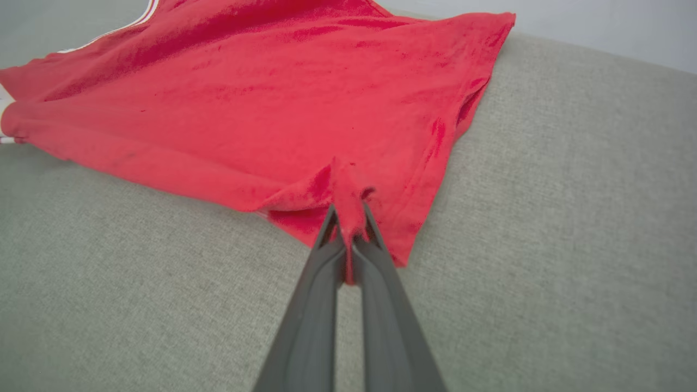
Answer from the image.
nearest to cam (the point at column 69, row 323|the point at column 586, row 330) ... the point at column 586, row 330
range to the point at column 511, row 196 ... 169 millimetres
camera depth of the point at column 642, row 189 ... 166 millimetres
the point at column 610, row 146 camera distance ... 184 millimetres
